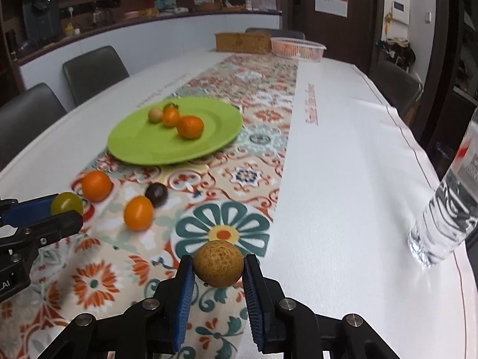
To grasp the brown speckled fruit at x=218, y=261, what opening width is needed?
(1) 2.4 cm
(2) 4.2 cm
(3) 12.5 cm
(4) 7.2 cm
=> (1) 2.4 cm
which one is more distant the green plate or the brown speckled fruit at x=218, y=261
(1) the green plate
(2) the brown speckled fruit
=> (1) the green plate
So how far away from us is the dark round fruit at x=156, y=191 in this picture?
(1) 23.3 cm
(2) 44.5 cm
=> (1) 23.3 cm
